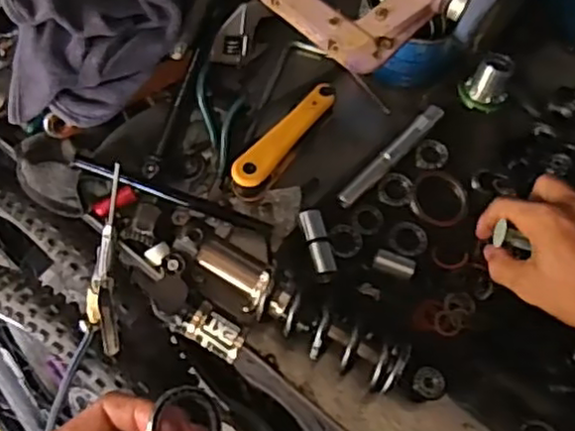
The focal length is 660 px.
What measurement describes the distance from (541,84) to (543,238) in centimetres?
22.5

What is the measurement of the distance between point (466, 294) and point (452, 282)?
0.046 ft

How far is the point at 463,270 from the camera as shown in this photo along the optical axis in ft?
1.918

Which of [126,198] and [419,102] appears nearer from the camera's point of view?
[126,198]

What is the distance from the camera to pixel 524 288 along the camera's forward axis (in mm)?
510

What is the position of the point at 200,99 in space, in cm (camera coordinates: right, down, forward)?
(-7.9, -10.5, 58.6)

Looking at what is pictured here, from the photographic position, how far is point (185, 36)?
1.841 feet

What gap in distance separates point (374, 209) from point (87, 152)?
0.842ft

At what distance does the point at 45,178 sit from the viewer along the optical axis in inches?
22.15

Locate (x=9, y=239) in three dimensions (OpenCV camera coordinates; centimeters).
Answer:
(-46.1, 4.0, 106.4)

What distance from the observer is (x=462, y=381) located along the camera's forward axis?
0.568m

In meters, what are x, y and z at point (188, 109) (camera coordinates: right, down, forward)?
(-0.089, -0.096, 0.587)

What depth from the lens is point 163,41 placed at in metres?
0.546

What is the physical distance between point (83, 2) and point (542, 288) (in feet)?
1.362

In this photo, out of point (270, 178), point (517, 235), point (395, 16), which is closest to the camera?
point (395, 16)

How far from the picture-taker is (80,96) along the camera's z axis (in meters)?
0.545

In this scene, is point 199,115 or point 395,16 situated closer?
point 395,16

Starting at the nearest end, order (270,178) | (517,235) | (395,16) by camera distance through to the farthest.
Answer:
(395,16)
(517,235)
(270,178)

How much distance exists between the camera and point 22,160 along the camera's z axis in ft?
1.843

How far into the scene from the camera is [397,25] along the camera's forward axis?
0.299 meters

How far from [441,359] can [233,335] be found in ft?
0.585

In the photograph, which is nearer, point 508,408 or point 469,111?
point 508,408

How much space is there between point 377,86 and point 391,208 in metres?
0.123
